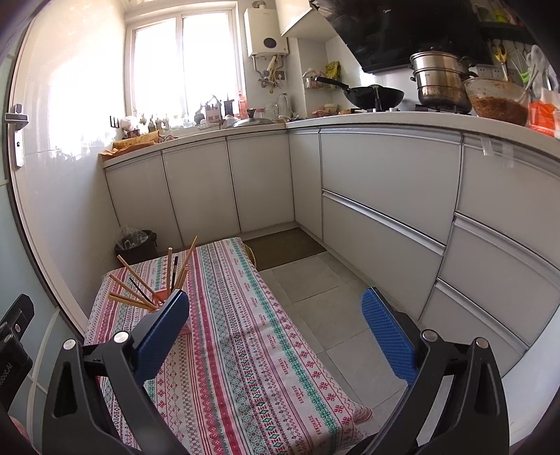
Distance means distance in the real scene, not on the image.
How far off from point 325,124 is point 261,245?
877 millimetres

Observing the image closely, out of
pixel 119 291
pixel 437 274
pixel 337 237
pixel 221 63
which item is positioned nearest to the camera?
pixel 437 274

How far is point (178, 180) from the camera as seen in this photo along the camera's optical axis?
118.4 cm

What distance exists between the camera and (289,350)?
40.2 cm

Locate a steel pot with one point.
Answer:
(441, 82)

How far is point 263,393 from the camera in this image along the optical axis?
0.314 meters

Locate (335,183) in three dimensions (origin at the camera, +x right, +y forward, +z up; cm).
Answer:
(28.3, 98.5, 23.0)

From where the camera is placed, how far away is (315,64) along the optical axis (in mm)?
1351

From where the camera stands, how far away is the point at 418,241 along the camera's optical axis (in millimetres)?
597

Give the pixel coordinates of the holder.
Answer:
(162, 295)

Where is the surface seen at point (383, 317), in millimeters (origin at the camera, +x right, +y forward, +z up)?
(49, 85, -39)

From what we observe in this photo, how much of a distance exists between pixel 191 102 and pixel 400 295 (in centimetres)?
202.5

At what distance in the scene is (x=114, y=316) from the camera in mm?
487

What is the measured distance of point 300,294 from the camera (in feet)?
3.293

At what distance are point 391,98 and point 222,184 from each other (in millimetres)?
1079

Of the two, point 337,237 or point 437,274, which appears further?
point 337,237

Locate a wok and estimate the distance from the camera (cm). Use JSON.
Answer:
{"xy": [376, 96], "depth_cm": 69.6}

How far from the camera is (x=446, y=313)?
0.502 m

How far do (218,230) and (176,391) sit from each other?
115.8cm
